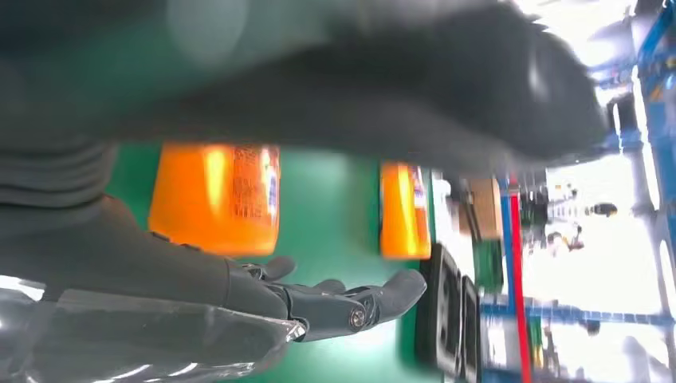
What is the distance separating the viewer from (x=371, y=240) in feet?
1.851

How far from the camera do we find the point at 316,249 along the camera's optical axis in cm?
43.1

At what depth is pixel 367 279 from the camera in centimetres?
54.8

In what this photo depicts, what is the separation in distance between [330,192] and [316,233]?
62 mm

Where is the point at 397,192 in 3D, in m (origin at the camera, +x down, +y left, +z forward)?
(-0.005, -0.098, 0.556)

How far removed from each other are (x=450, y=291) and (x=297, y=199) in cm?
56.1

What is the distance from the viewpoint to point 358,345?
0.507 m

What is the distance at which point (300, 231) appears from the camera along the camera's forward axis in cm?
40.3

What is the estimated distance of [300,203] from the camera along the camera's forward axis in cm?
40.5

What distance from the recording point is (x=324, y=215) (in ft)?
1.470

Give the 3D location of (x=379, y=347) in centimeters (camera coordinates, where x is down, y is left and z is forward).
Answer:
(25.2, -7.0, 56.8)

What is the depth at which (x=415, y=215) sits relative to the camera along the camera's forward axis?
565mm

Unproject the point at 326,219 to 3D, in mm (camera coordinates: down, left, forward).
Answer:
(32, 14, 453)

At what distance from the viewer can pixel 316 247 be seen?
43.2 centimetres

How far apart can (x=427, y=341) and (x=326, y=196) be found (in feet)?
1.393
